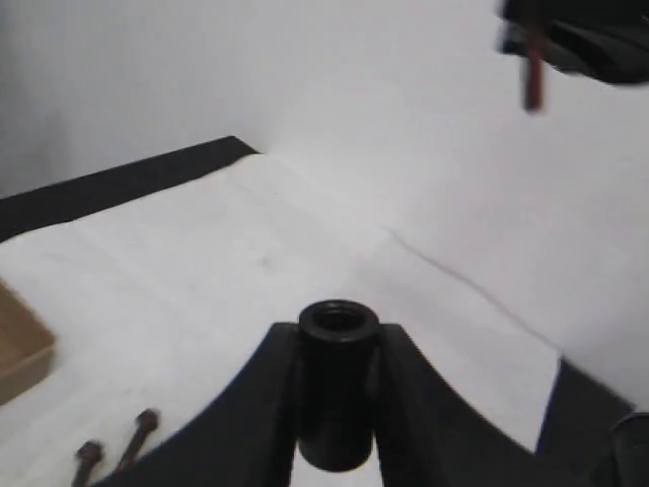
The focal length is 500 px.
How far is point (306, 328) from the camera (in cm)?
10.1
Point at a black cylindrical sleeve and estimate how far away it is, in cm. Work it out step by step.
Pixel: (337, 410)
Edges: (299, 386), (378, 385)
Size in the image = sqrt((378 - 299)^2 + (386 - 385)^2) = 79 px
Actual size ≈ 1.6 cm
Distance = focal length * actual size / size in the image = 500 * 1.6 / 79 = 10.1 cm
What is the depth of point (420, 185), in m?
0.724
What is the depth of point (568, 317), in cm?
71.2
